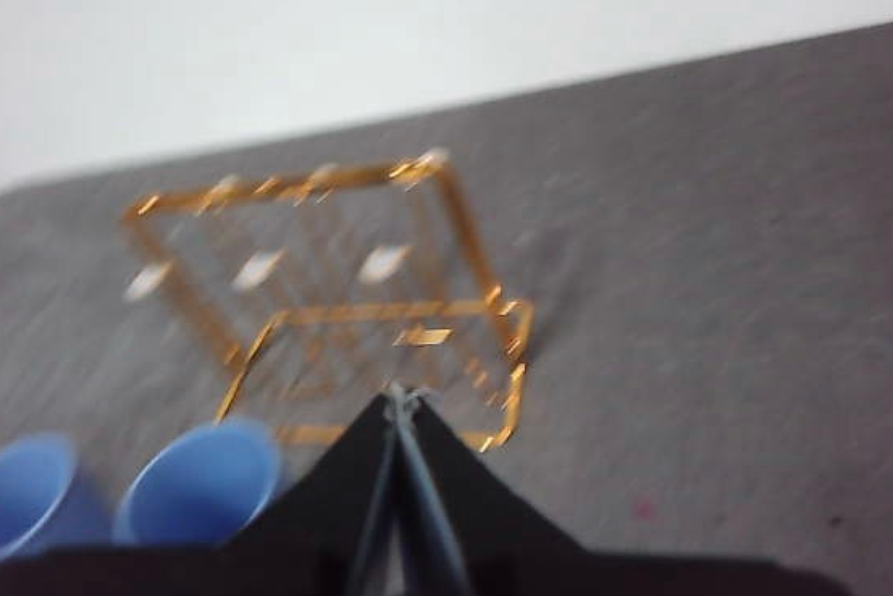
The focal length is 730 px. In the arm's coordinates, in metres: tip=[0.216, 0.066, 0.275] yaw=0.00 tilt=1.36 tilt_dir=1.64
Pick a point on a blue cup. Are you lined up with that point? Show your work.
Blue cup: at (25, 501)
Spot straight below the gripper: below the image
Error right in the image: about -0.294 m
Error up in the image: about 0.189 m
Image right, in the arm's axes = (cos(yaw), sin(yaw)) = (cos(0.00), sin(0.00)) = (1.000, 0.000)
Image up, in the arm's axes = (-sin(yaw), cos(yaw)) = (0.000, 1.000)
Move = error right * image right + error up * image up = -0.294 * (1.000, 0.000) + 0.189 * (0.000, 1.000) = (-0.294, 0.189) m
Goal = tip + move = (0.216, 0.066) + (-0.294, 0.189) = (-0.078, 0.255) m
Distance to move = sqrt((-0.294)^2 + 0.189^2) = 0.350 m
Lined up (within 0.02 m)? 0.350 >= 0.02, so no
